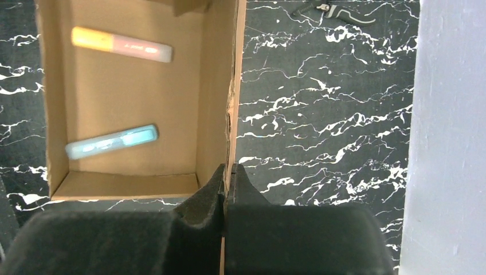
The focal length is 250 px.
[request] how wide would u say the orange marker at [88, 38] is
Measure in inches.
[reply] 0.9 inches
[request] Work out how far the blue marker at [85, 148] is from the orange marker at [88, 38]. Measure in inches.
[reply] 5.7 inches
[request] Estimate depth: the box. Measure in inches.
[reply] 13.5 inches
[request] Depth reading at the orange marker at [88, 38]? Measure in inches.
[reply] 12.3 inches
